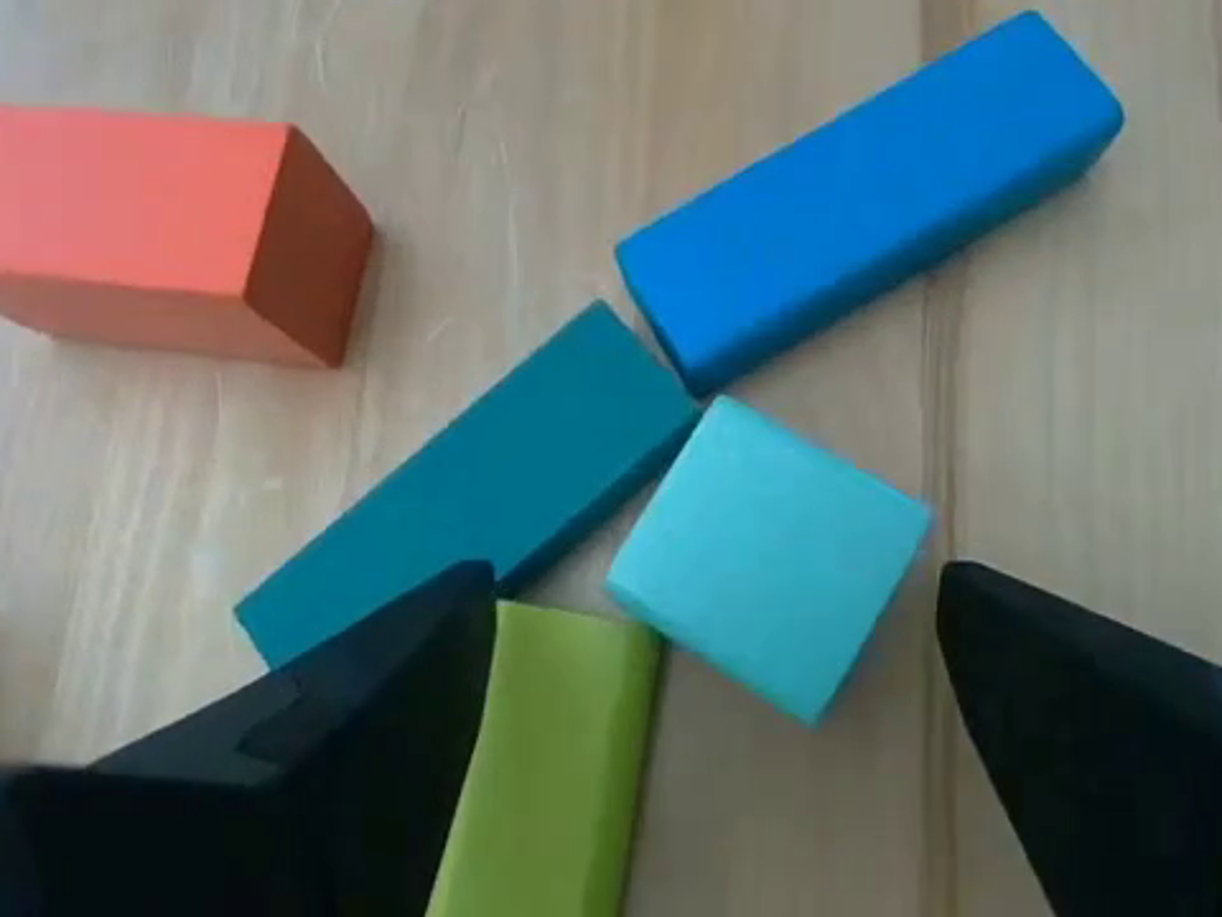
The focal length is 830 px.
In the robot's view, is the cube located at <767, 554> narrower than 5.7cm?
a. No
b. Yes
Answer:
b. Yes
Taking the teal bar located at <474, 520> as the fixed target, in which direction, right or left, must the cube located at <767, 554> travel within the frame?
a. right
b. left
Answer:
b. left
